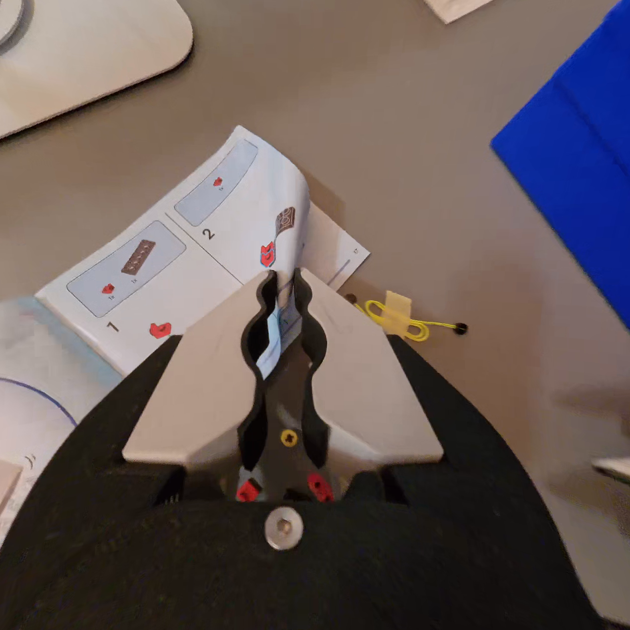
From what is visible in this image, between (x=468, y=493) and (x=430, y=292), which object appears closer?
(x=468, y=493)

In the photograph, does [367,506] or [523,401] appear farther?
[523,401]

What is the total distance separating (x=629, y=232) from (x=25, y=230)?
317mm

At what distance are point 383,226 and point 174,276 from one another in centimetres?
12.3

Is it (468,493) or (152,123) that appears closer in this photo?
(468,493)

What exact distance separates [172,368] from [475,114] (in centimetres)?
25.9

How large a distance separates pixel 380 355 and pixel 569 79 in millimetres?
189

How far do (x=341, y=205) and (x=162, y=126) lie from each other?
0.111 metres

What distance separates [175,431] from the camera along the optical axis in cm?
6.7

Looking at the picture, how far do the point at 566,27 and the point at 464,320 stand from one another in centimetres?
26.7

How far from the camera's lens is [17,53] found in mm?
155

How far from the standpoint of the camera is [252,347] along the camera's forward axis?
97 millimetres

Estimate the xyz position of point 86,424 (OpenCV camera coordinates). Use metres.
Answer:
(-0.050, 0.024, 0.067)

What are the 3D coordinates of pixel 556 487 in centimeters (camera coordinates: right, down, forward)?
(13.3, 9.6, 19.4)

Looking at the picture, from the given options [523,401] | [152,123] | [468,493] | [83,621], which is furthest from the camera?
[523,401]

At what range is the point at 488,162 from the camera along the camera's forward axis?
8.86 inches

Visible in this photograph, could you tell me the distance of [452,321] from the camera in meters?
0.197

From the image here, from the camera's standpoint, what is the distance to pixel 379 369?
0.285 feet

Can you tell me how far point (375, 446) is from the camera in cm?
6.8

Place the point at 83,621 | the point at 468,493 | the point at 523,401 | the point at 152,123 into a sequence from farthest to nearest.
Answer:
the point at 523,401, the point at 152,123, the point at 468,493, the point at 83,621

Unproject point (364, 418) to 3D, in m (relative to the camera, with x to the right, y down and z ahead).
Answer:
(0.011, 0.023, 0.074)

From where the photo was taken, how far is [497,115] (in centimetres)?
23.5

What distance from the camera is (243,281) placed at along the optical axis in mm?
166
